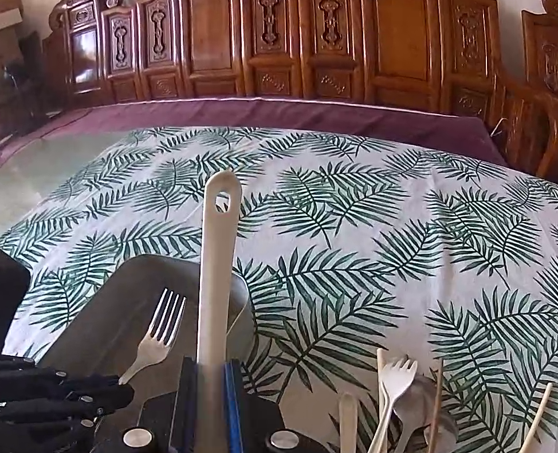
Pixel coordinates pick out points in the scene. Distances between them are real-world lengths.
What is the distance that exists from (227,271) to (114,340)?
204 mm

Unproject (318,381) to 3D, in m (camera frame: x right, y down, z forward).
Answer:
(0.033, 0.115, 0.249)

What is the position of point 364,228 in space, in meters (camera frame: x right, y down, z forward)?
(0.099, 0.001, 0.400)

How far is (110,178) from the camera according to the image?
1.793ft

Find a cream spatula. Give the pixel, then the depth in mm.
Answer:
(216, 298), 128 mm

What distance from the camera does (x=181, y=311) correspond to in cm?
28.5

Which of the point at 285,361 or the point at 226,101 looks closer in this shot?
the point at 285,361

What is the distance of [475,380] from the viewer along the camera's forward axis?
0.24m

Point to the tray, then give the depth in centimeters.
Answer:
(97, 320), 25.5 centimeters

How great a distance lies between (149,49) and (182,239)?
1304 millimetres

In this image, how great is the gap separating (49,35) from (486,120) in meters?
2.06

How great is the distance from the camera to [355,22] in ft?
3.49

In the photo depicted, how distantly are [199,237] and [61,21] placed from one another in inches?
70.75

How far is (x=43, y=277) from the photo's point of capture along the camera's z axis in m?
0.35

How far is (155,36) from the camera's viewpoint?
130.3cm

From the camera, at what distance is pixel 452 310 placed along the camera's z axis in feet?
0.98

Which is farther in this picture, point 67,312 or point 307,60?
point 307,60

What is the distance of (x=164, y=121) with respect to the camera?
1109 millimetres
